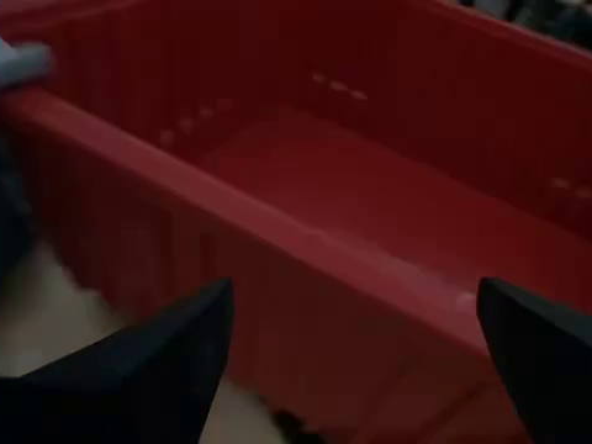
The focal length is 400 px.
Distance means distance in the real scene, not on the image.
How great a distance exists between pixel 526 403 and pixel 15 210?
0.42 m

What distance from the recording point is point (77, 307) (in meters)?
0.39

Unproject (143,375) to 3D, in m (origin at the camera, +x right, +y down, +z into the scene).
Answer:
(-0.023, 0.024, 0.063)

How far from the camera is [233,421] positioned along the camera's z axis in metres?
0.34

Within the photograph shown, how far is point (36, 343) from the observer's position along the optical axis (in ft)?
1.17

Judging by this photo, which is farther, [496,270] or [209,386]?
[496,270]

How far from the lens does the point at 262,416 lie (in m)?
0.34

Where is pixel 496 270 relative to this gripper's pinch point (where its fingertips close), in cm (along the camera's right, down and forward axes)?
(17.1, 2.7, 25.4)

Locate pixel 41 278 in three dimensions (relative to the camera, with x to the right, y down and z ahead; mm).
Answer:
(-246, 54, 400)

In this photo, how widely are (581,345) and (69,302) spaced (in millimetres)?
419

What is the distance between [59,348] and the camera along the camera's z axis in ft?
1.17

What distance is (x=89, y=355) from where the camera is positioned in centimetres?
6.5

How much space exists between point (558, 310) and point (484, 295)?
0.070 ft

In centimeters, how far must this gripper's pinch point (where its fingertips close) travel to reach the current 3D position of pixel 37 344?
35.6

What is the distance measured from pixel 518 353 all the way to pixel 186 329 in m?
0.07

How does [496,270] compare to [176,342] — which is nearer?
[176,342]

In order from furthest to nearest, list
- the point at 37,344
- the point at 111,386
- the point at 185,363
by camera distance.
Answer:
1. the point at 37,344
2. the point at 185,363
3. the point at 111,386

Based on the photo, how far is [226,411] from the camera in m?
0.34

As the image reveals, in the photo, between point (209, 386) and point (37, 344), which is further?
point (37, 344)

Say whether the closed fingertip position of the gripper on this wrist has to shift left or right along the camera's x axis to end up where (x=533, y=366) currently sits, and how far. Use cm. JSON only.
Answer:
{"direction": "right", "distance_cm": 3.2}

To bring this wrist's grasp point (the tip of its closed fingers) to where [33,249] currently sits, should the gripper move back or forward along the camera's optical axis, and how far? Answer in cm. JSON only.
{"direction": "forward", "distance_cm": 30.9}

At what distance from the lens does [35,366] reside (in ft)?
1.12

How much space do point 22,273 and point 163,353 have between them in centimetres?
41.0

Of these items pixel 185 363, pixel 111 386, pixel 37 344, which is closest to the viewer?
pixel 111 386

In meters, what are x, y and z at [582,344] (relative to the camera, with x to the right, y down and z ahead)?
(0.050, 0.021, 0.066)

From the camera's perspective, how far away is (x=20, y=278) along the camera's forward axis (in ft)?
1.30

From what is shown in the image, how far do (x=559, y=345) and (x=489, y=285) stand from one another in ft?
0.09
